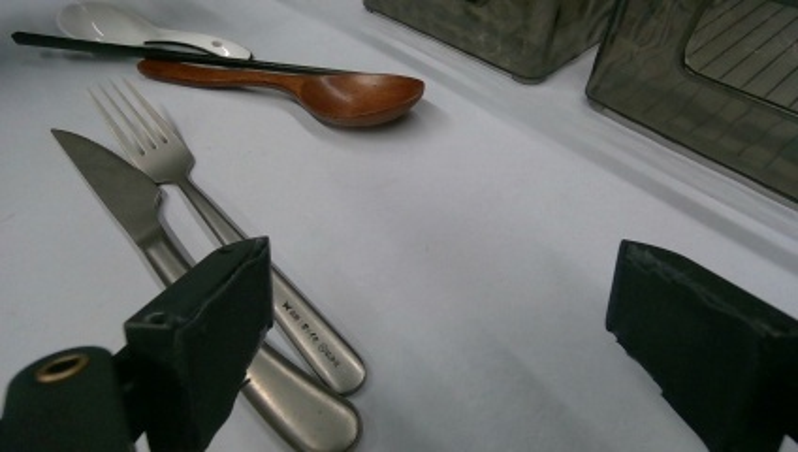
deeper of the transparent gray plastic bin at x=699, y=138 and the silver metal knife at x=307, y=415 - The transparent gray plastic bin
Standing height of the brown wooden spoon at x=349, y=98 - 16 millimeters
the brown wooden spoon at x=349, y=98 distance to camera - 196 millimeters
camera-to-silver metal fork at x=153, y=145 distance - 204 millimeters
